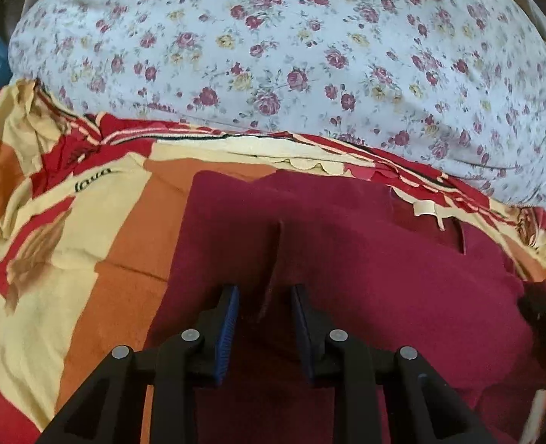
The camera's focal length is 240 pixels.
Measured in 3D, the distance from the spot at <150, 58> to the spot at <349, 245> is 0.33m.
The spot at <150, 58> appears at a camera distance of 0.23m.
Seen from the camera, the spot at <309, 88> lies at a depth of 0.25m.
